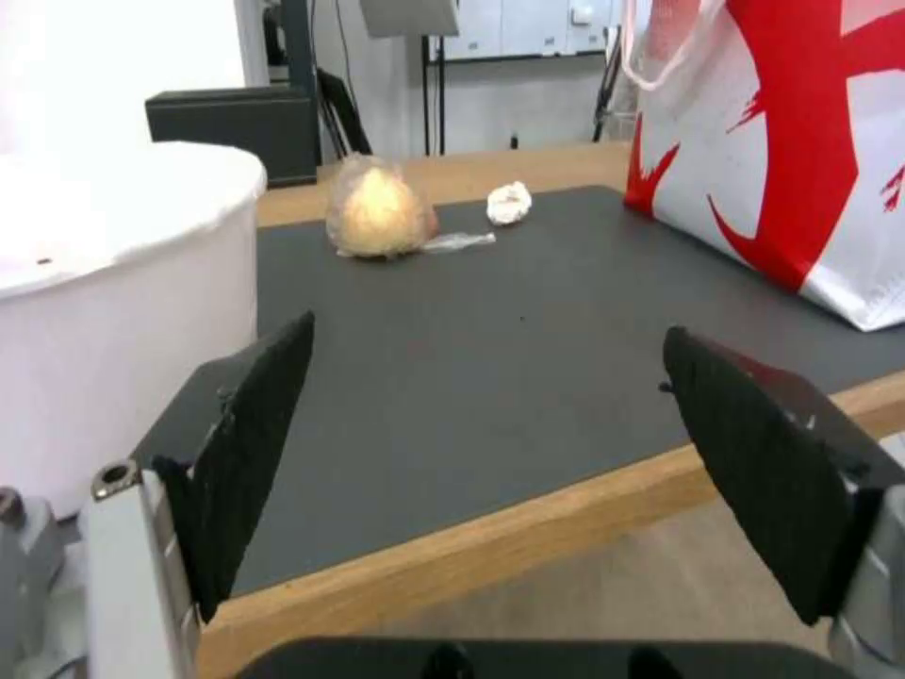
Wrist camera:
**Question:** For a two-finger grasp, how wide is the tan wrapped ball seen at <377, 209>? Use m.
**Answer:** ~0.099m

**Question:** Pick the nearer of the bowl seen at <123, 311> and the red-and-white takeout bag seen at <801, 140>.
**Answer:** the bowl

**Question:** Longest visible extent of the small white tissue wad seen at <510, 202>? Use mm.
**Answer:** ~52mm

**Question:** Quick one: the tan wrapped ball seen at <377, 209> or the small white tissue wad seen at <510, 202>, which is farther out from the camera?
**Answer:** the small white tissue wad

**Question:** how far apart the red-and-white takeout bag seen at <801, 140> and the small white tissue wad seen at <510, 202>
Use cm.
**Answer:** ~26.1cm

